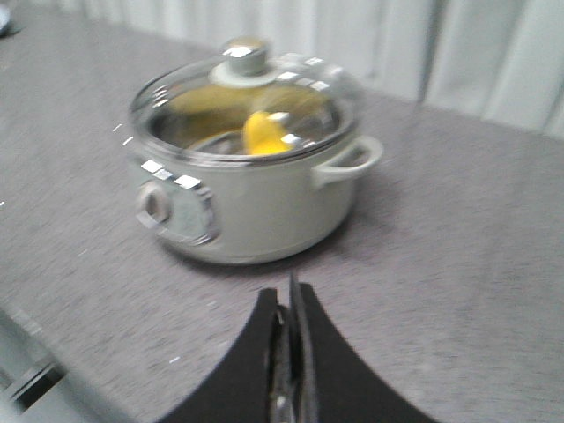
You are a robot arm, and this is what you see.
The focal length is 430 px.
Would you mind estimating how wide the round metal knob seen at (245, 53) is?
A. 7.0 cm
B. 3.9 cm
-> B
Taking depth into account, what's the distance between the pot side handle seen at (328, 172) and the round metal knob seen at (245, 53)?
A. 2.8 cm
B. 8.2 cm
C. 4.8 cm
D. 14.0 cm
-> D
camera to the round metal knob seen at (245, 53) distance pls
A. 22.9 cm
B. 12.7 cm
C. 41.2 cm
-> C
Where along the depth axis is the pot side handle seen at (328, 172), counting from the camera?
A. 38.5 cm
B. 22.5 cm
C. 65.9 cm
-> A
